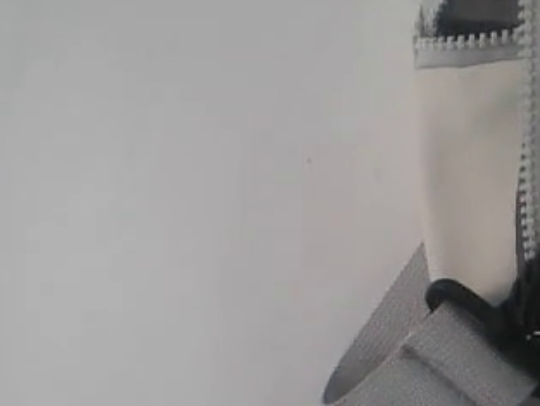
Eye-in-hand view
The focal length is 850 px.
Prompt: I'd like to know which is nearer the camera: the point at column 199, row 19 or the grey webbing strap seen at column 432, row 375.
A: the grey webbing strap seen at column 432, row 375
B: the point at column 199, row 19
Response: A

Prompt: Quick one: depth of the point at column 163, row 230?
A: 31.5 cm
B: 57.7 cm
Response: A

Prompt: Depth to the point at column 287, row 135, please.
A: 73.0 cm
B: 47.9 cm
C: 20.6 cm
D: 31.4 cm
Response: D

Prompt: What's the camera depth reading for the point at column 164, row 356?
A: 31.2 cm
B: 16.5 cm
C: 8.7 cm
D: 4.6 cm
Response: A

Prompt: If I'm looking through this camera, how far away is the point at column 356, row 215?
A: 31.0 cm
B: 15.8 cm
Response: A

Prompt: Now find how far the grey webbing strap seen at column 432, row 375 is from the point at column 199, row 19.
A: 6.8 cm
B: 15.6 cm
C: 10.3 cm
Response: B

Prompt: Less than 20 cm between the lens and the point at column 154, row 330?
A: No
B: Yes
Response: A

